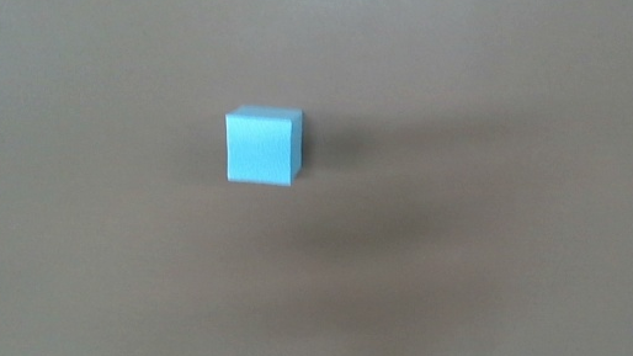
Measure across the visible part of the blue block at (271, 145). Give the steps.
Real span ≈ 6.8 cm
Opposite edges: (227, 144), (301, 146)
Span in the image = √((301 − 227)² + (146 − 144)²) = 74 px
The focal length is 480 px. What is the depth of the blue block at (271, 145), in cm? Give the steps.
Depth = focal length × real span / span in the image = 480 × 6.8 / 74 = 44.1 cm
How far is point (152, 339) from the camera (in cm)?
57.4
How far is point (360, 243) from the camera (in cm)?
52.2
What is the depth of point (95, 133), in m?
0.49
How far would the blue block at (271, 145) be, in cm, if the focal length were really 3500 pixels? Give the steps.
Depth = focal length × real span / span in the image = 3500 × 6.8 / 74 = 321.6 cm
